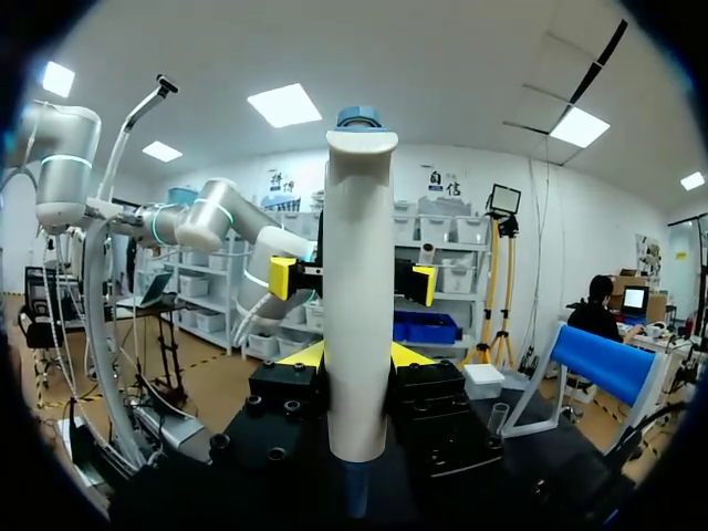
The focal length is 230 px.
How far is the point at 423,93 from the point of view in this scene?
159.5 cm

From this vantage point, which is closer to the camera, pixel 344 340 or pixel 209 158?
pixel 344 340

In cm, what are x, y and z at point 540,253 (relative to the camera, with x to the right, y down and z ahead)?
(206.9, -5.5, 206.9)

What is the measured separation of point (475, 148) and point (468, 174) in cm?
38.6

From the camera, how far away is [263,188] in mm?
2868

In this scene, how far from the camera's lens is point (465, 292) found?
5.880 ft

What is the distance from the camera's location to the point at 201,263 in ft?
8.448

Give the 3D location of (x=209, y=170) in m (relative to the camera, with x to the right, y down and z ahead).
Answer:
(-2.527, -1.489, 3.170)

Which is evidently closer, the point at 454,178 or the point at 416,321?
the point at 416,321

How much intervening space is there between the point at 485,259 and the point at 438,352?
1.031m

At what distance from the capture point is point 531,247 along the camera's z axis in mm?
2123

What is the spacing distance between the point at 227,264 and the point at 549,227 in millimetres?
3807

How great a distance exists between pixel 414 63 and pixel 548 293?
2707 mm

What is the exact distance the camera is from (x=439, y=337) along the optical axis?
1.739m

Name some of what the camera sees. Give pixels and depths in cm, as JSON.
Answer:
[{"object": "pipette", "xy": [356, 278], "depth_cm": 7.7}]

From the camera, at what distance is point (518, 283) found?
83.96 inches

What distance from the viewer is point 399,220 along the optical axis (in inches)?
79.76

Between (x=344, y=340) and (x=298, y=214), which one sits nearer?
(x=344, y=340)
